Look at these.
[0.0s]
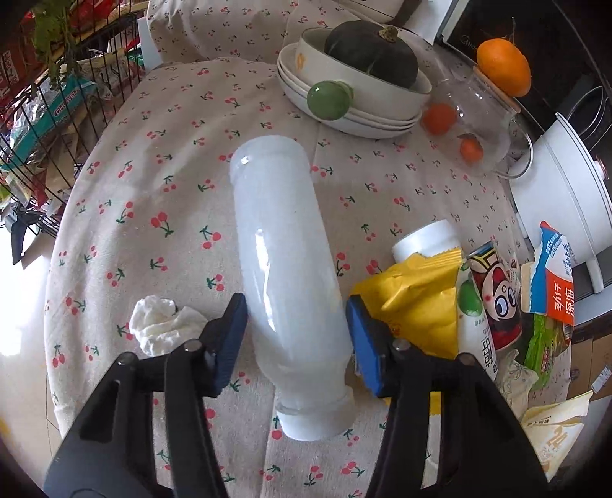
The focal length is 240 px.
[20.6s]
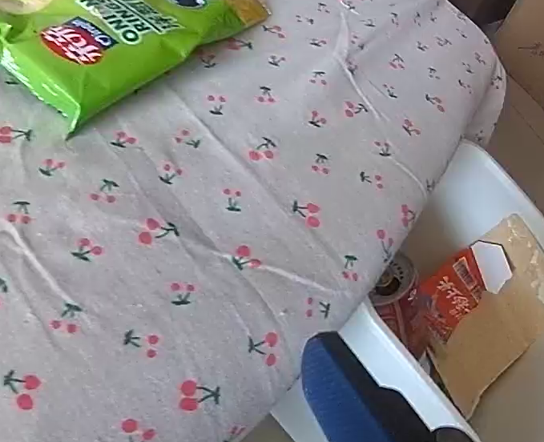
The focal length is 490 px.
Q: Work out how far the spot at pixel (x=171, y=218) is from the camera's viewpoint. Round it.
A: 22 centimetres
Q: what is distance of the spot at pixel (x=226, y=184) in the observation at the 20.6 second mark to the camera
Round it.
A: 24 centimetres
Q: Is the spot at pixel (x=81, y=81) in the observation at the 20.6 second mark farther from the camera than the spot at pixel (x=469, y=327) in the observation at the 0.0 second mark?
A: Yes
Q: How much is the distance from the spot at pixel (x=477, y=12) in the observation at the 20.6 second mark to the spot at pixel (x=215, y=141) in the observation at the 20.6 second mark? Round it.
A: 103 centimetres
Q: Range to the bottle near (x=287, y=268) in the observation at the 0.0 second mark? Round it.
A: 10 centimetres
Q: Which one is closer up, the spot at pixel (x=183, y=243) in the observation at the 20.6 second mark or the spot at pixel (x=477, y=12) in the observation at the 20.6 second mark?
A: The spot at pixel (x=183, y=243) in the observation at the 20.6 second mark
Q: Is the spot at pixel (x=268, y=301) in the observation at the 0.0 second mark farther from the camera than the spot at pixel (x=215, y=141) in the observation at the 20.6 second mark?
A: No
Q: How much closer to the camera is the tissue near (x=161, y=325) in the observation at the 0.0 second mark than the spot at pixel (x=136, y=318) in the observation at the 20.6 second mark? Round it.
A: 9 centimetres
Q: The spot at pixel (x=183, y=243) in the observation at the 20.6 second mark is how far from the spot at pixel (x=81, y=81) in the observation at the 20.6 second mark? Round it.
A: 9 centimetres
